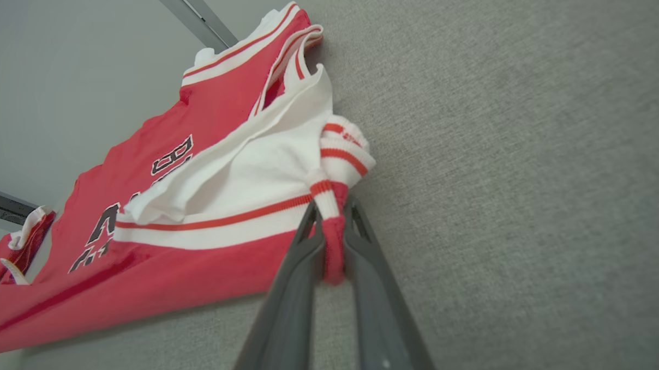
What is the distance between the camera and the spot at pixel (237, 151)? Give it in centimeters.
Answer:
It's 14.0 cm away.
What is the distance between the camera and the spot at pixel (394, 300)? Give it in centimeters.
Answer:
It's 6.3 cm away.
What is the distance between the camera and the spot at pixel (454, 8)? Give it in centimeters.
Answer:
It's 15.9 cm away.
What is the distance between the camera and the spot at pixel (116, 6)? Give it in centimeters.
Answer:
It's 56.9 cm away.
What is the distance between the camera and the spot at pixel (299, 22)? Give it in centimeters.
Answer:
It's 21.0 cm away.
